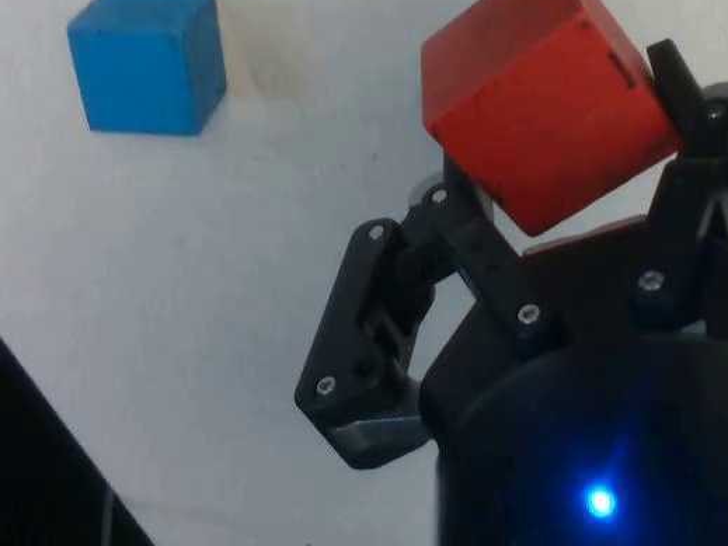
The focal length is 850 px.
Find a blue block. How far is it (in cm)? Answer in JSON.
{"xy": [145, 44], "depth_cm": 35.7}
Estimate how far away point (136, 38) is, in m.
0.356
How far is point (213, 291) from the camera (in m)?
0.500
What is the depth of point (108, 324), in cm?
52.1
